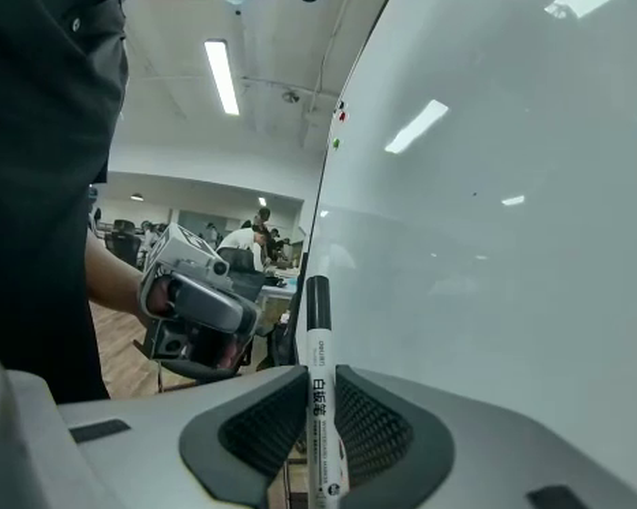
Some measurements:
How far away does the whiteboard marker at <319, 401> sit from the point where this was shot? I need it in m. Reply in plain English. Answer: 0.10 meters.
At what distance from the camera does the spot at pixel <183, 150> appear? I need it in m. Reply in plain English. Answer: 3.01 meters, roughly.
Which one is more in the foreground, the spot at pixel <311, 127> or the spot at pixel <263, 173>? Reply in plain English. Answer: The spot at pixel <311, 127> is closer.
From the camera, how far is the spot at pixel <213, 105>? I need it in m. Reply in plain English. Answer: 2.40 meters, roughly.
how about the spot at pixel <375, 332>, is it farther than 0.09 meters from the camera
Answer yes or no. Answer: yes
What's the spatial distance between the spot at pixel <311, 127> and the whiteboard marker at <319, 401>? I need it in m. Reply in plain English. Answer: Roughly 3.31 meters.
